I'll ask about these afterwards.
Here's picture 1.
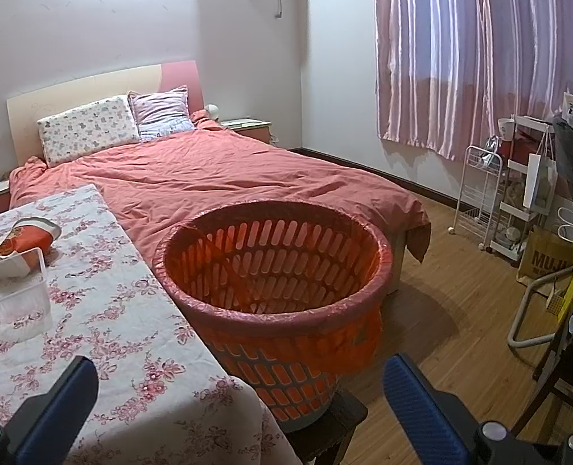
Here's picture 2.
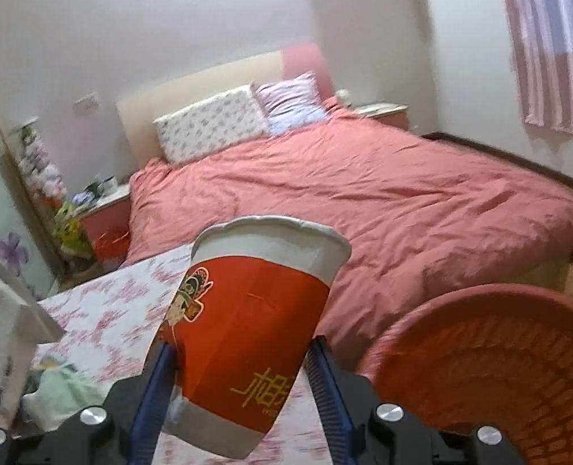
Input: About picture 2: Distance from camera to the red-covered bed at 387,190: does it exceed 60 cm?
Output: yes
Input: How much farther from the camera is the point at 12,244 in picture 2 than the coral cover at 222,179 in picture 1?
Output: 23 cm
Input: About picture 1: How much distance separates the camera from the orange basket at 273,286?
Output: 57 cm
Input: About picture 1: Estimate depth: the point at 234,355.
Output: 33 cm
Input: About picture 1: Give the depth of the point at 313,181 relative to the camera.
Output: 138 cm
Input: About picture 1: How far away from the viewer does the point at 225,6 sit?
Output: 257 cm
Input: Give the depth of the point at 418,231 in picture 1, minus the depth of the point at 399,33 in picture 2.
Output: -122 cm
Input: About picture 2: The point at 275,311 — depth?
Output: 11 cm
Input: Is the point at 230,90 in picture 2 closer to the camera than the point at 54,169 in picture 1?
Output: no
